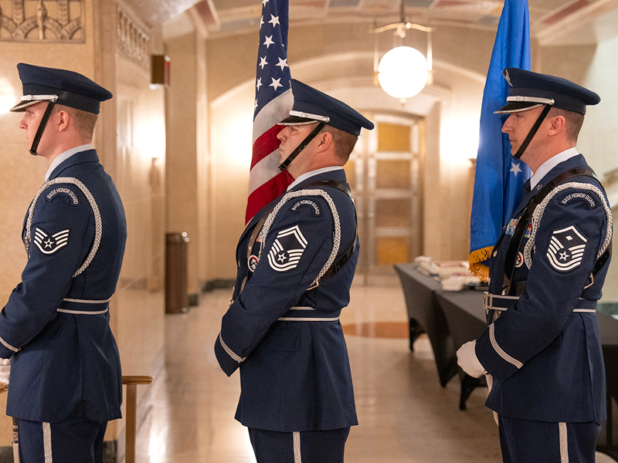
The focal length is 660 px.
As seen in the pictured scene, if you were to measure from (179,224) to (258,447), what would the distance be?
707 cm

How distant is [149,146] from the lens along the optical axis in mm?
4804

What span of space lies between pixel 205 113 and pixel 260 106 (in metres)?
7.17

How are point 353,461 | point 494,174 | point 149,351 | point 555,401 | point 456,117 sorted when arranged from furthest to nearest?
1. point 456,117
2. point 149,351
3. point 353,461
4. point 494,174
5. point 555,401

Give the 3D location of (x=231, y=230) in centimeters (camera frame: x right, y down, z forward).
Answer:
(-122, -2, 1034)

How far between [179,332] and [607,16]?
5.68 metres

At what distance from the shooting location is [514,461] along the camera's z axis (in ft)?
6.52

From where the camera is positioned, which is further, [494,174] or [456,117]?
[456,117]

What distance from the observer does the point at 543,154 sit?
203 cm

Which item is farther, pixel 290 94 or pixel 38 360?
pixel 290 94

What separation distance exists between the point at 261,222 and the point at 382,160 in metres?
9.03

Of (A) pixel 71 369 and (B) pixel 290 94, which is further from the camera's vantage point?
(B) pixel 290 94

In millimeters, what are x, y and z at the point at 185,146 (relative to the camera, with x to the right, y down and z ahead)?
(-1641, -1130, 8725)

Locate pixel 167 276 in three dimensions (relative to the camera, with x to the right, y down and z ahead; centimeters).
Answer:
(-177, 57, 825)

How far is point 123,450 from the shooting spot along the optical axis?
381 centimetres

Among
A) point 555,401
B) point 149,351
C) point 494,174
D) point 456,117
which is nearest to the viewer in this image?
point 555,401

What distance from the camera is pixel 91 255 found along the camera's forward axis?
2063mm

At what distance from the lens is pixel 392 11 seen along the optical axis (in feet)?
30.2

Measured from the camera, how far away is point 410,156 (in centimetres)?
1084

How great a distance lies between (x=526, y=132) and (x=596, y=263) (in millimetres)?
446

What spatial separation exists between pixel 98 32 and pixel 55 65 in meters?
0.29

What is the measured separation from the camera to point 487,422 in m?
4.38

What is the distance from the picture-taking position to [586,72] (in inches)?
327
